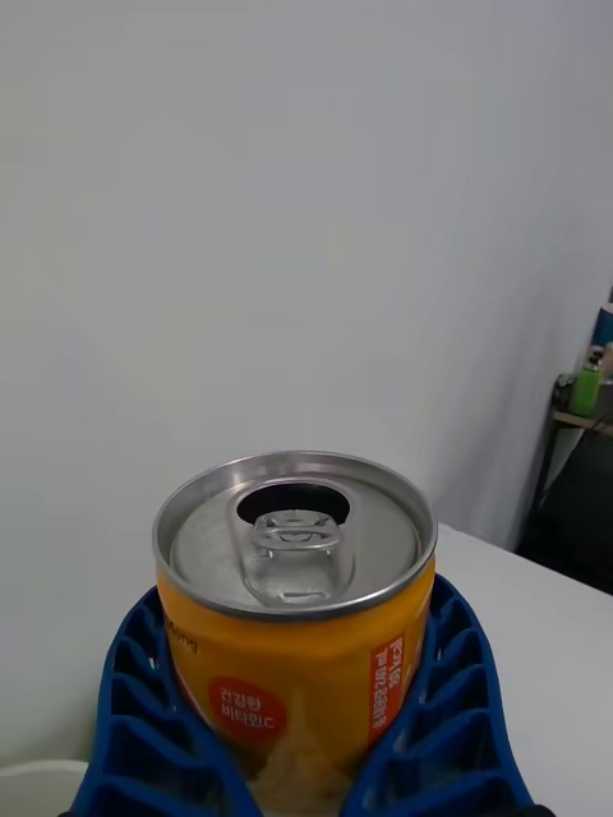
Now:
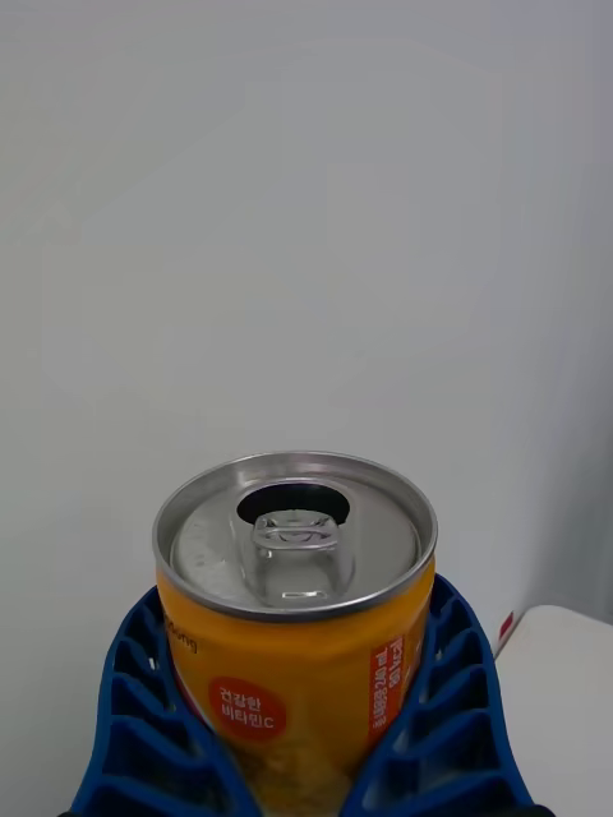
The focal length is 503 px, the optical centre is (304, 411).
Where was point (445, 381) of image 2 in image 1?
[364, 374]
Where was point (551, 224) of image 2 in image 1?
[454, 258]
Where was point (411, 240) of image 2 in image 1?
[347, 292]
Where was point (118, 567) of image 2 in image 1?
[181, 479]
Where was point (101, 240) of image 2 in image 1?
[187, 325]
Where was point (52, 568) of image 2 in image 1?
[156, 477]
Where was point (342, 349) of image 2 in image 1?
[299, 362]
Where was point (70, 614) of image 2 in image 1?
[161, 499]
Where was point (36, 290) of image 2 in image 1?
[160, 352]
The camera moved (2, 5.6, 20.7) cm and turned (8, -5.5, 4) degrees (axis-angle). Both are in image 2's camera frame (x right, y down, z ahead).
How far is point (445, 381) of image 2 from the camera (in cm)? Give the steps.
Same point in image 1: (364, 374)
Lens distortion: small
Corrected for the turn = (364, 374) rotated by (-8, 5.5, -4) degrees = (413, 438)
Shift in y = 438 − 381 = 57 px
Pixels from centre = 438 − 411 = 27 px
Depth = (focal length × move down − pixels from centre × move ahead) / shift = (503 × 5.6 − 27 × 20.7) / 57 = (2816.8 − 558.9) / 57 = 2257.9 / 57 = 39.6 cm
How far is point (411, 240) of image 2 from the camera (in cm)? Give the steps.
Same point in image 1: (347, 292)
Lens distortion: small
Corrected for the turn = (347, 292) rotated by (-8, 5.5, -4) degrees = (389, 359)
Shift in y = 359 − 240 = 119 px
Pixels from centre = 359 − 411 = -52 px
Depth = (focal length × move down − pixels from centre × move ahead) / shift = (503 × 5.6 − (-52) × 20.7) / 119 = (2816.8 − (-1076.4)) / 119 = 3893.2 / 119 = 32.7 cm
